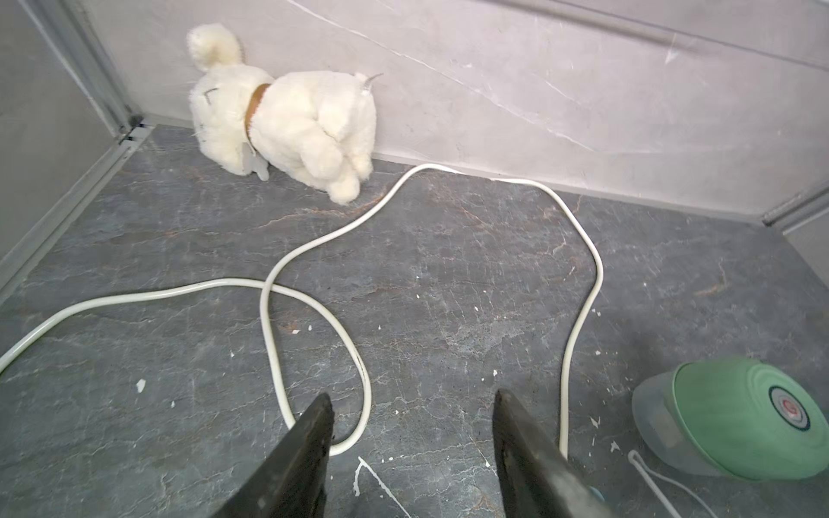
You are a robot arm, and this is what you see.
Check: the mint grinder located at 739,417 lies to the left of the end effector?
No.
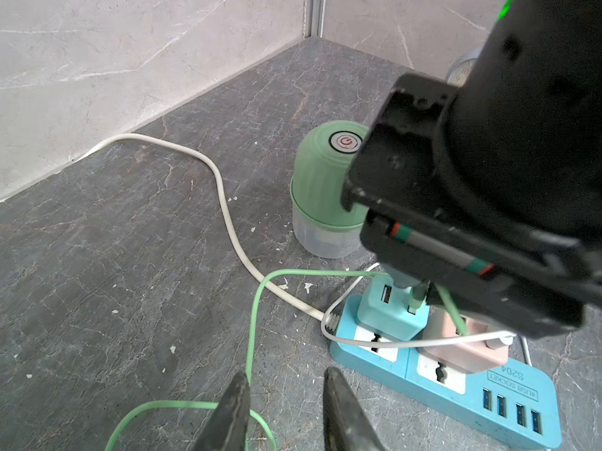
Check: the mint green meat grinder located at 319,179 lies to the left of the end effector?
No.
